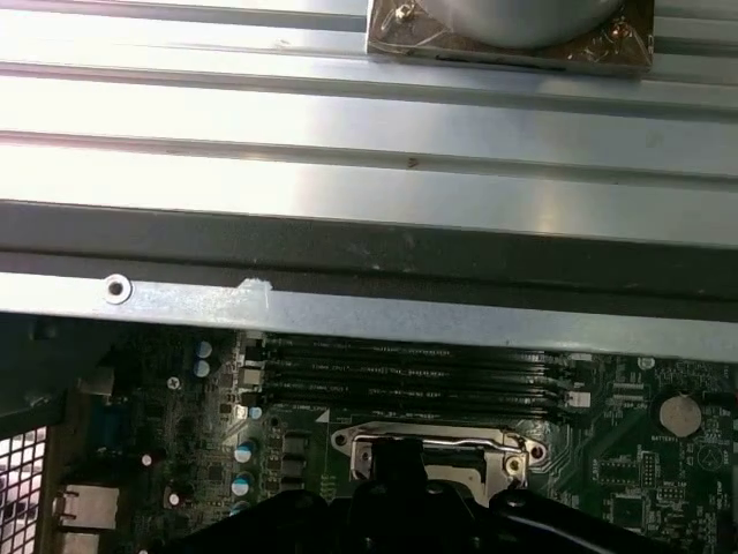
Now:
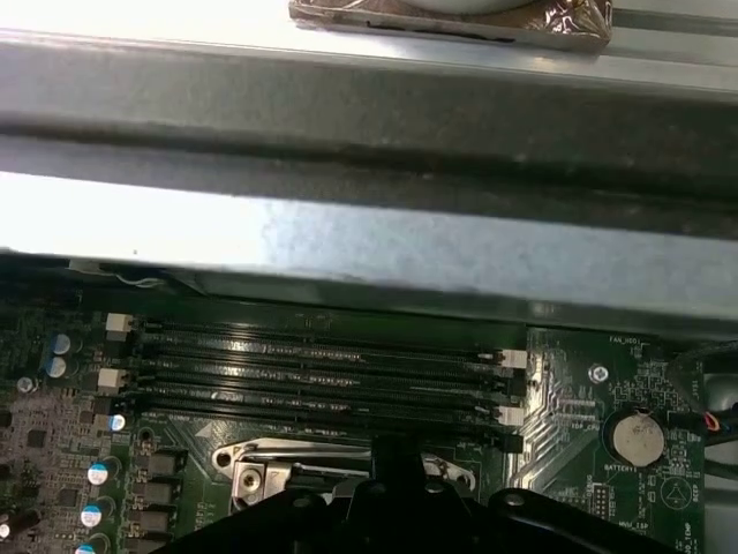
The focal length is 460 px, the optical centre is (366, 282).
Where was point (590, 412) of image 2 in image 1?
[640, 393]
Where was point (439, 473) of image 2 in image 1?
[518, 446]
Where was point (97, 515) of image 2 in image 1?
[245, 486]
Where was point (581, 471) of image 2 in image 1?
[632, 441]
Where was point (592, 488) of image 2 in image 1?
[641, 455]
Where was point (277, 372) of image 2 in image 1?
[381, 367]
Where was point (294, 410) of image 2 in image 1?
[397, 398]
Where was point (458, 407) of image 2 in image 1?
[533, 393]
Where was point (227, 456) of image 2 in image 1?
[343, 437]
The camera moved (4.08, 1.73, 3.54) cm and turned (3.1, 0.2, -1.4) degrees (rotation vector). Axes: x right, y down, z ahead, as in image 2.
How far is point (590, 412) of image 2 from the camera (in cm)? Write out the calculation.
Match in image 1: (640, 393)
Lens distortion: small
With the camera's turn undone = (640, 393) rotated by (-3.1, -0.2, 1.4) degrees = (639, 426)
Disparity in x = 639 - 590 = 49 px
Pixels from centre = 639 - 366 = 273 px
Depth = (focal length · move right - pixels from centre · move ahead) / disparity = (460 · 4.08 - 273 · 3.54) / 49 = (1876.8 - 966.42) / 49 = 910.38 / 49 = 18.6 cm
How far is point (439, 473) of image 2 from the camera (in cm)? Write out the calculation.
Match in image 1: (518, 446)
Lens distortion: small
With the camera's turn undone = (518, 446) rotated by (-3.1, -0.2, 1.4) degrees = (515, 478)
Disparity in x = 515 - 439 = 76 px
Pixels from centre = 515 - 366 = 149 px
Depth = (focal length · move right - pixels from centre · move ahead) / disparity = (460 · 4.08 - 149 · 3.54) / 76 = (1876.8 - 527.46) / 76 = 1349.34 / 76 = 17.8 cm
